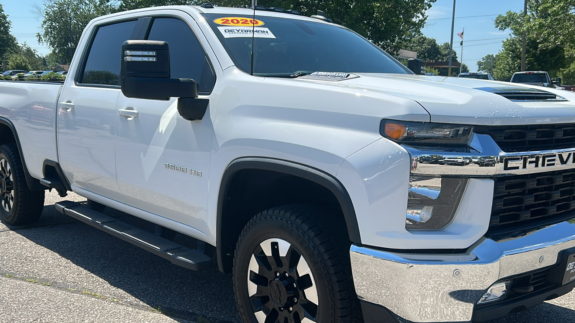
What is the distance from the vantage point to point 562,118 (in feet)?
8.32

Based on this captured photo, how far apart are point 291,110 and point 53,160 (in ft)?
9.49

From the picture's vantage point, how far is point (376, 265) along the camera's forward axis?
2.26 metres

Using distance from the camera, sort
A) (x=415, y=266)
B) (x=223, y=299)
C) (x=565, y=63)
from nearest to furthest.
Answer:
(x=415, y=266) → (x=223, y=299) → (x=565, y=63)

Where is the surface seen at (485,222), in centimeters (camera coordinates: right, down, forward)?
(83, 26, 228)

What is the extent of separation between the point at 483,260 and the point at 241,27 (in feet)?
6.97

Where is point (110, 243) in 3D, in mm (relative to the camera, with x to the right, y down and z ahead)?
(-1643, 766, 5099)

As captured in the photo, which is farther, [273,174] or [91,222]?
[91,222]

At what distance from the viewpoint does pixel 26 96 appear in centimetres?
507

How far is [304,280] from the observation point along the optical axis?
8.57 feet

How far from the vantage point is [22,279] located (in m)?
4.11

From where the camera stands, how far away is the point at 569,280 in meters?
2.57

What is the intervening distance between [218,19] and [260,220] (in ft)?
4.79

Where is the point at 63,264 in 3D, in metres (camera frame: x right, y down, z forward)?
(-1.83, 0.84, 4.51)

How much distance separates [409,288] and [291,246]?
655mm

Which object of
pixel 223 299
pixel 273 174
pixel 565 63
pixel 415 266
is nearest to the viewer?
pixel 415 266

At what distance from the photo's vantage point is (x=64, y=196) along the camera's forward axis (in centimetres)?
508

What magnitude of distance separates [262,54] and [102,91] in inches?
56.4

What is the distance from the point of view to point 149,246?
349cm

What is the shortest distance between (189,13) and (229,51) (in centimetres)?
55

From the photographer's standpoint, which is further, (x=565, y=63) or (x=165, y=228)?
(x=565, y=63)

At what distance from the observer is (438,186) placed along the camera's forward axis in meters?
2.25

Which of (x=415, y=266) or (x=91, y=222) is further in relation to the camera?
(x=91, y=222)
